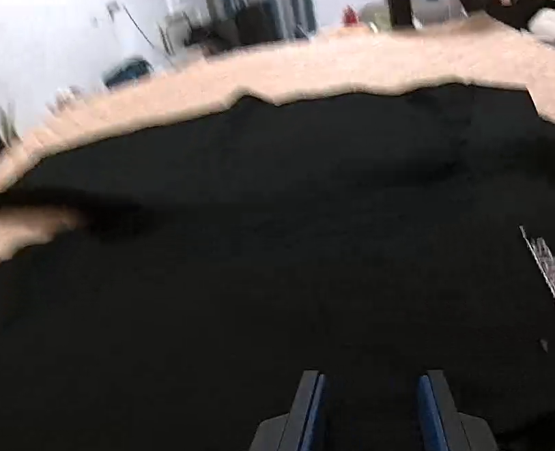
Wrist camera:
If I'm looking through this camera, how far away is the spot at pixel (398, 50)? A rough figure will do. Answer in a sentence.
The spot at pixel (398, 50) appears at a camera distance of 51 cm.
In the actual world, the spot at pixel (398, 50) is how far from the spot at pixel (396, 69)? A rough figure will do. Answer in a sentence.
The real-world distance between the spot at pixel (398, 50) and the spot at pixel (396, 69) is approximately 10 cm.
Find the distance between the spot at pixel (396, 69) and the camera. A rough figure will do. Answer in a sentence.
The distance between the lens and the spot at pixel (396, 69) is 44 cm.
camera-to-spot at pixel (433, 181) minus camera-to-spot at pixel (441, 237)? A rough figure will do. Answer in a sentence.
Along the optical axis, the spot at pixel (433, 181) is offset behind the spot at pixel (441, 237) by 4 cm.
the depth at the spot at pixel (431, 201)? A rough figure will do. Answer in a sentence.
Seen from the camera, the spot at pixel (431, 201) lies at a depth of 19 cm.
